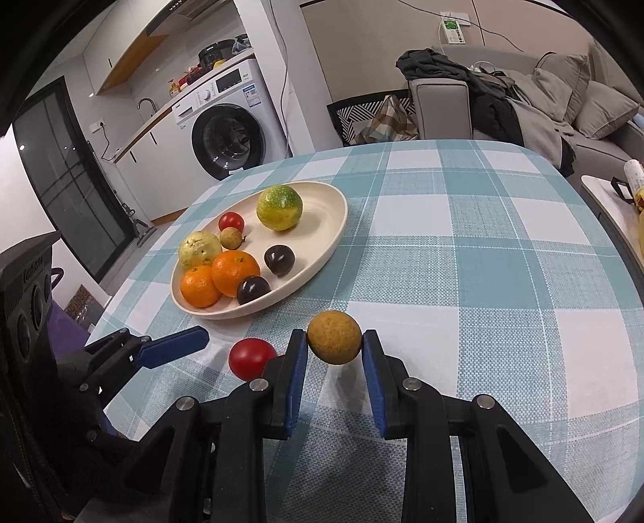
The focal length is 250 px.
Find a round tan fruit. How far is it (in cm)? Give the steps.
Pixel: (334, 334)
Edge pixels: (334, 310), (334, 364)
Apparent size = 364 - 310 = 54 px
Actual size ~ 2.6 cm
Depth = focal length * actual size / apparent size = 250 * 2.6 / 54 = 12.0 cm
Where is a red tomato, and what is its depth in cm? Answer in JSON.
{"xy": [249, 355], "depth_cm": 13.3}
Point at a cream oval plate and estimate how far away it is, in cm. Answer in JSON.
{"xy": [314, 238], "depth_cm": 23.2}
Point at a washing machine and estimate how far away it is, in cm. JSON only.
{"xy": [209, 115], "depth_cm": 97.5}
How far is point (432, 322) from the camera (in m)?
0.14
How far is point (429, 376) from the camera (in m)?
0.12
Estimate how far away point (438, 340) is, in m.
0.13
